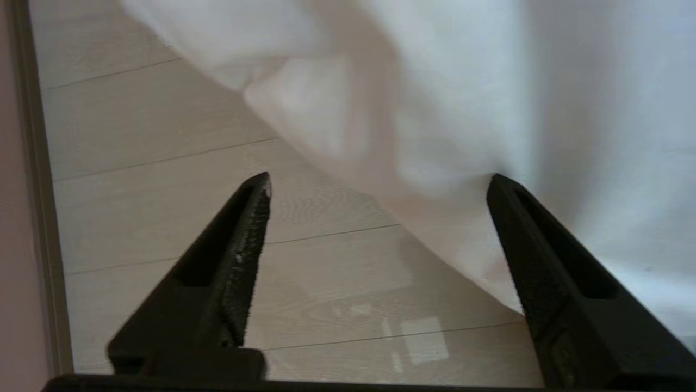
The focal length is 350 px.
Between the wooden floor located at x=162, y=190 and the spot at x=52, y=166, how far is it? roughly 10.3 in
If I'm looking through this camera, how far away is the spot at x=70, y=339? roughly 29.8 in
I'd like the distance from the camera to the wooden floor located at x=162, y=190. roughly 27.4 in
How far back from the lens is the spot at x=278, y=251? roughly 25.9 in
How distant is the spot at x=100, y=277 from the spot at x=129, y=86? roughly 15.6 in
Let me know the depth of the spot at x=190, y=91. roughly 26.8 in
The spot at x=124, y=72 is how far from the camera? roughly 27.1 in
